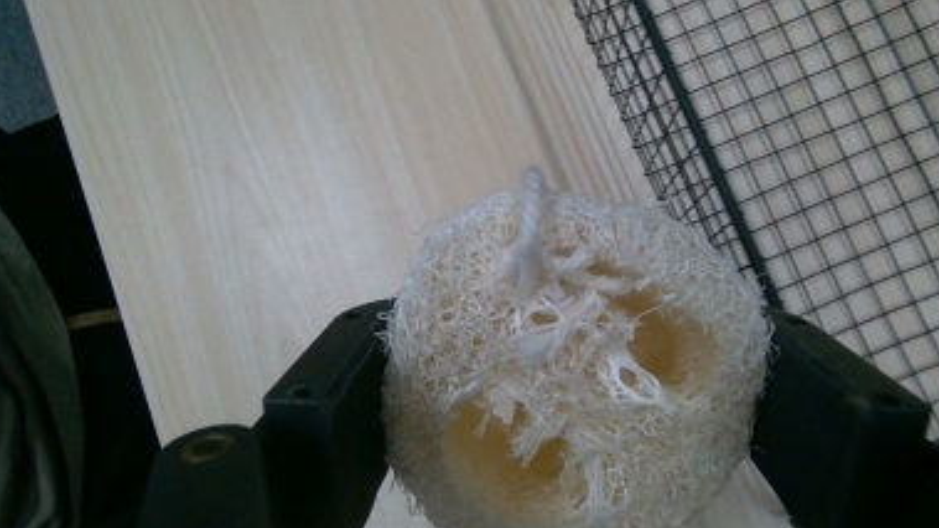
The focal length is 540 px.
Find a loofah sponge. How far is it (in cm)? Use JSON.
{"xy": [576, 338], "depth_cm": 6.9}
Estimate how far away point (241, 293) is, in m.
0.24
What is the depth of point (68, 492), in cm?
31.8
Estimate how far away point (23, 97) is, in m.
0.87
